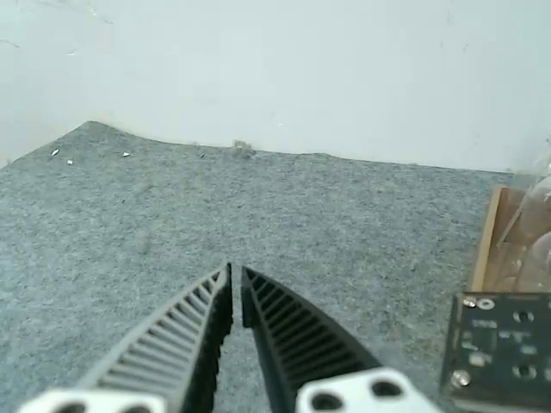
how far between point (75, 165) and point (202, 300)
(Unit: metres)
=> 0.508 m
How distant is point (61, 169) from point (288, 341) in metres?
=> 0.536 m
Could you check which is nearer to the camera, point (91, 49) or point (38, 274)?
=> Point (38, 274)
